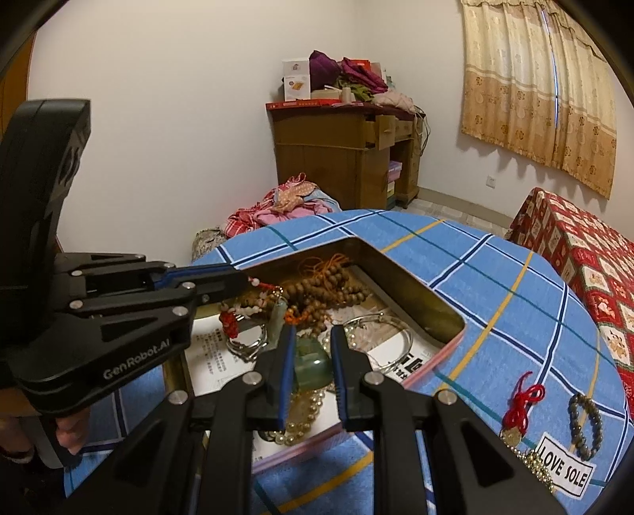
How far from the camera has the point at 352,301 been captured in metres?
0.225

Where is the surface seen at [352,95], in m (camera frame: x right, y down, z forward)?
(0.230, -0.936, 1.042)

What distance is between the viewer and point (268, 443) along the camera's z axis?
12.6 centimetres

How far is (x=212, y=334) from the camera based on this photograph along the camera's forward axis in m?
0.199

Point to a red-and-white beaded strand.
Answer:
(242, 309)

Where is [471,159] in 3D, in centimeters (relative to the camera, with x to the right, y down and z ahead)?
(133.7, -91.8, 152.6)

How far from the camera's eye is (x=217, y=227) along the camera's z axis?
1.197 meters

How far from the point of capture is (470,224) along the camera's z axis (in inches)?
64.37

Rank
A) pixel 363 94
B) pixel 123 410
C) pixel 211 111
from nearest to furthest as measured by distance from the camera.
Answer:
1. pixel 123 410
2. pixel 211 111
3. pixel 363 94

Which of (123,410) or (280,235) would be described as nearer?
(123,410)

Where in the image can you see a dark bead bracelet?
[585, 426]

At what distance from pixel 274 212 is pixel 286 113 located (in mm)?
566

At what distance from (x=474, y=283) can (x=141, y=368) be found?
0.989 feet

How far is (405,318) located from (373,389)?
0.151m

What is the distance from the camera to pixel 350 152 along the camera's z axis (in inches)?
40.90

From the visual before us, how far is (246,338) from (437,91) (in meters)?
2.192

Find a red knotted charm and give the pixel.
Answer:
(519, 404)

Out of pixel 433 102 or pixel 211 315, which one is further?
pixel 433 102

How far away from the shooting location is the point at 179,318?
0.290ft

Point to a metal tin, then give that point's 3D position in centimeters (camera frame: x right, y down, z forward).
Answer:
(400,277), at (8.0, 0.7, 20.3)

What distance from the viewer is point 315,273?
0.230m
